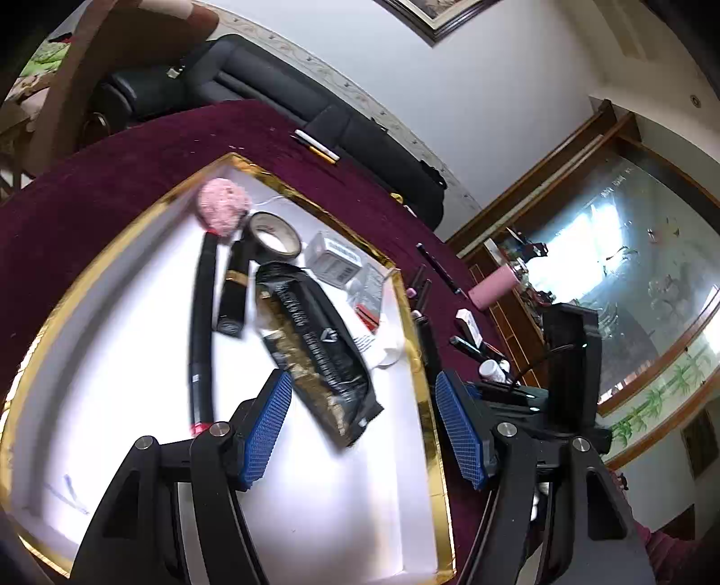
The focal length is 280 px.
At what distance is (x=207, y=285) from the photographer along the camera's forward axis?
0.15 metres

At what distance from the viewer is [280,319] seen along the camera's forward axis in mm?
170

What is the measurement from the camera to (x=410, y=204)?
154.6 centimetres

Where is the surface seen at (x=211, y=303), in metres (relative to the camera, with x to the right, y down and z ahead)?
(-0.088, 0.001, 0.146)

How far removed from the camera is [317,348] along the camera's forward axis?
0.535ft

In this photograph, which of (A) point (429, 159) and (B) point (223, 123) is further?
(A) point (429, 159)

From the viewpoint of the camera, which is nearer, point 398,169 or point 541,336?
point 541,336

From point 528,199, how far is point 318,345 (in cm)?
173.4

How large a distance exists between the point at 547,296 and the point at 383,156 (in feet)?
3.70

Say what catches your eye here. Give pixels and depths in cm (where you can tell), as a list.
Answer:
- long black rod (199, 333): 12.9 cm
- pink cylinder (493, 292): 64.9 cm
- gold band (237, 277)

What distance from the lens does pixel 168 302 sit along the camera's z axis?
133 mm

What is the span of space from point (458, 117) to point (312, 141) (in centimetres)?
132.2

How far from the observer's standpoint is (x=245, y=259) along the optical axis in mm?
180

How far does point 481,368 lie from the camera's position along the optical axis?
0.42 meters

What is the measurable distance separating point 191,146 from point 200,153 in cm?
1.8

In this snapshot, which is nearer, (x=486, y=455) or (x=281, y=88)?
(x=486, y=455)

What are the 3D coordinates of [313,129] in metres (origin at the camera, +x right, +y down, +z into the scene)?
(-0.235, -0.857, 1.162)

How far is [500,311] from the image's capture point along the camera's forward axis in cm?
120.4
